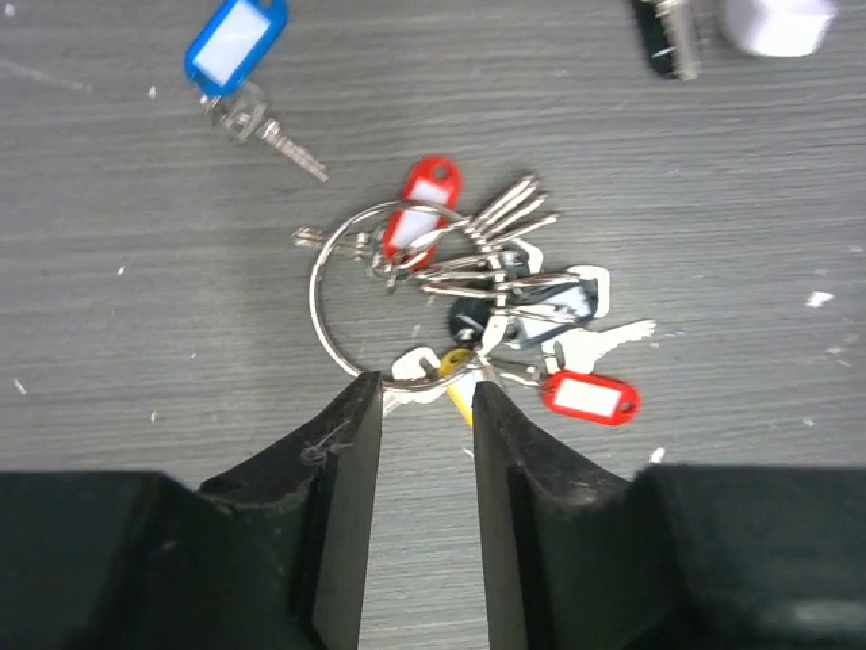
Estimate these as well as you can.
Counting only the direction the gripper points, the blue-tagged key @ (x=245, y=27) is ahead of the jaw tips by 0.134 meters.
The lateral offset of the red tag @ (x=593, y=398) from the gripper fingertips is 0.077 meters right.
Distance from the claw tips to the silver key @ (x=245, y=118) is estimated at 0.138 meters.
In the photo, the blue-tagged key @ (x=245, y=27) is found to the left of the gripper.
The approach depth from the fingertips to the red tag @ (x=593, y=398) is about 0.050 meters.
